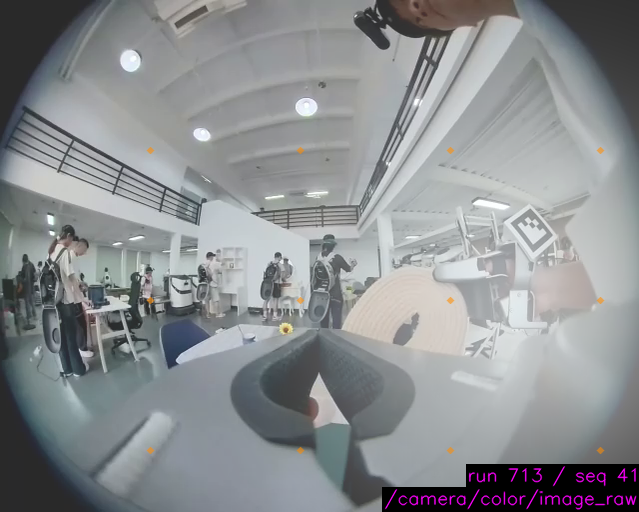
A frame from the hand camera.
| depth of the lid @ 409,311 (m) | 0.20 |
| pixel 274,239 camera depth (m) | 4.26 |
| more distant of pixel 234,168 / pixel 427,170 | pixel 234,168 |
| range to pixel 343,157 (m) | 6.07 |
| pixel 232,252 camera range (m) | 4.00 |
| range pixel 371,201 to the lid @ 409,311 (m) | 3.59 |
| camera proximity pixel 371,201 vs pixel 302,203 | pixel 371,201 |
